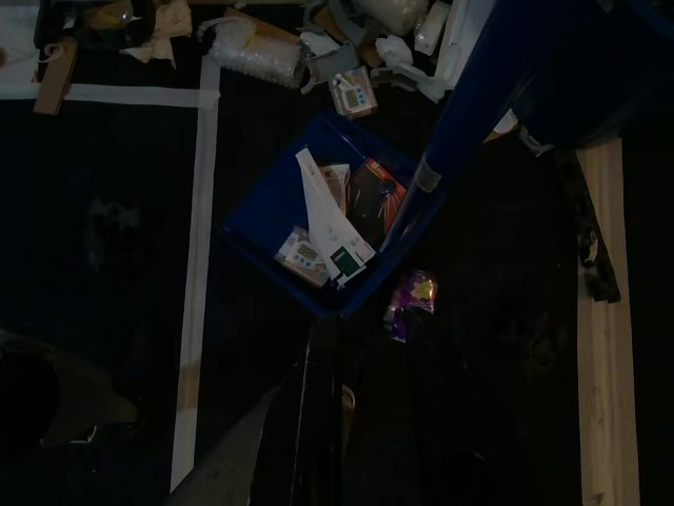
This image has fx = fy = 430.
Depth reading at the pale wood strip at (606, 317)?
Options: 54.8 centimeters | 87.6 centimeters
54.8 centimeters
Camera-to-point (608, 323) range?
Options: 18.8 centimeters | 38.3 centimeters | 26.8 centimeters | 54.7 centimeters
54.7 centimeters
Could you tell me how far apart the pale wood strip at (606, 317) and point (250, 159) really are?
Options: 35.2 centimeters | 75.3 centimeters | 24.1 centimeters | 51.5 centimeters
51.5 centimeters
Say how far point (258, 259) is from point (409, 31).
Options: 36.4 centimeters | 18.3 centimeters
36.4 centimeters
Are the camera and point (384, 70) separated by more than 20 centimeters?
Options: No | Yes
Yes
Give me the depth of point (258, 259).
Options: 11.7 centimeters | 25.5 centimeters | 5.4 centimeters | 55.4 centimeters
55.4 centimeters
What's the as-the-crow-flies distance from point (608, 323) to point (384, 70)?
Options: 43.8 centimeters | 24.5 centimeters
43.8 centimeters
